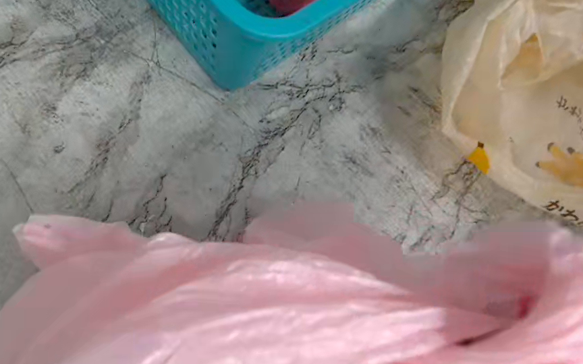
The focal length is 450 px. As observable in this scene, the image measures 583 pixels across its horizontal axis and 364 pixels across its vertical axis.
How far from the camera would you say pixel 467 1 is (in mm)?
492

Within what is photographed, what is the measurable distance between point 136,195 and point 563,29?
0.309 meters

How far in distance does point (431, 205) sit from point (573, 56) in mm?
138

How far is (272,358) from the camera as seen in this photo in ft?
0.296

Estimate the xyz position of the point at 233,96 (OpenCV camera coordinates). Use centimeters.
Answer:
(-4.6, -6.0, 34.7)

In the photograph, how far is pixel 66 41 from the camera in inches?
12.30

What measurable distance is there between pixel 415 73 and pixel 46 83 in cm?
30.3

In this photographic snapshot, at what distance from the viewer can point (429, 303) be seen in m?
0.099

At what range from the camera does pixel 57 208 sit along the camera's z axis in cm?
26.2

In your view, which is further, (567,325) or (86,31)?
(86,31)

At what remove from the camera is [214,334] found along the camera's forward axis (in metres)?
0.087

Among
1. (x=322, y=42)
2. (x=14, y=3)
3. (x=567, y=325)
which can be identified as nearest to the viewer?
(x=567, y=325)

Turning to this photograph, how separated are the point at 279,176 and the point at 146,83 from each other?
4.59 inches

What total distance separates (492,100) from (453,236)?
3.70 inches

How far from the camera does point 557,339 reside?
9.5cm

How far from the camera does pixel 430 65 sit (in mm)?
435

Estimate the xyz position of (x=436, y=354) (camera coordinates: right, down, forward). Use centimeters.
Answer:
(2.8, 3.3, 9.8)

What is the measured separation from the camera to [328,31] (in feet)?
1.346

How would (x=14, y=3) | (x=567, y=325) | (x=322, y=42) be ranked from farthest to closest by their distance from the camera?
1. (x=322, y=42)
2. (x=14, y=3)
3. (x=567, y=325)

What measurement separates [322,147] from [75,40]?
20.0 cm

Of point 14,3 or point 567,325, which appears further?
point 14,3

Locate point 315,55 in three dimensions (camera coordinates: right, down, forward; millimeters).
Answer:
(15, -97, 393)

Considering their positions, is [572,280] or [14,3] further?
[14,3]
